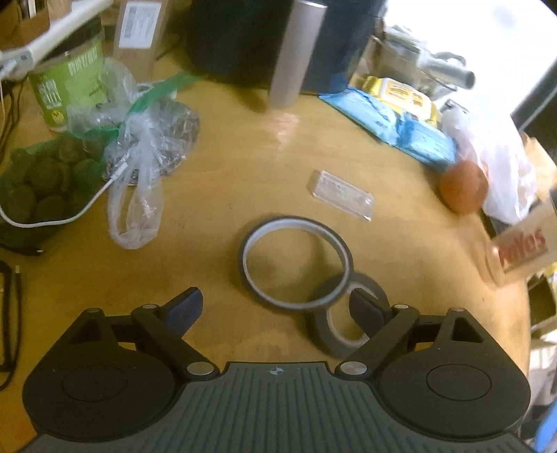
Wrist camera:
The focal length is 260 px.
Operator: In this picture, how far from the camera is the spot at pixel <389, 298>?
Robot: 22.7 centimeters
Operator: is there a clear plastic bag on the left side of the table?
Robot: yes, there is
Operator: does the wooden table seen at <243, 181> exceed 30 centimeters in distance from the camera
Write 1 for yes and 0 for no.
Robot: 0
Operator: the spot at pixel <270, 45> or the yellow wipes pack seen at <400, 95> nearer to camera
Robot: The spot at pixel <270, 45>
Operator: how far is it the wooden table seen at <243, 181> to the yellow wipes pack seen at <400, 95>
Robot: 32.8 centimeters
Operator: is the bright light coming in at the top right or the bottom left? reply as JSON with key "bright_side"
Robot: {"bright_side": "top right"}
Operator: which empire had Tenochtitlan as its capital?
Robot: the Aztec Empire
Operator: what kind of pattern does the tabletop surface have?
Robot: wood grain
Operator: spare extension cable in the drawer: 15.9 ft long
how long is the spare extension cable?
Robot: 15.9 ft
